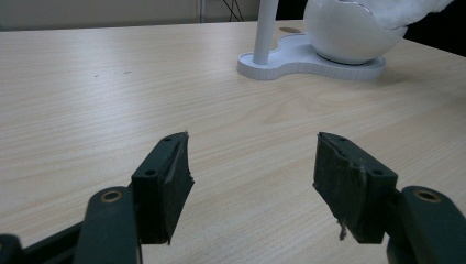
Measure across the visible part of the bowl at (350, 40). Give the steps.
Actual size ≈ 12.2 cm
Opposite edges: (305, 26), (400, 40)
Size in pixels = √((400 − 305)² + (40 − 26)²) = 96 px
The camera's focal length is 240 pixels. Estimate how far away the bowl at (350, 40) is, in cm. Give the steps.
Distance = focal length × actual size ÷ size in pixels = 240 × 12.2 ÷ 96 = 30.5 cm
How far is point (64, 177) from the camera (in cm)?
15.2
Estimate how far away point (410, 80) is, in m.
0.35
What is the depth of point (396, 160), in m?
0.20
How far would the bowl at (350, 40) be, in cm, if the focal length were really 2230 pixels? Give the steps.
Distance = focal length × actual size ÷ size in pixels = 2230 × 12.2 ÷ 96 = 283.4 cm
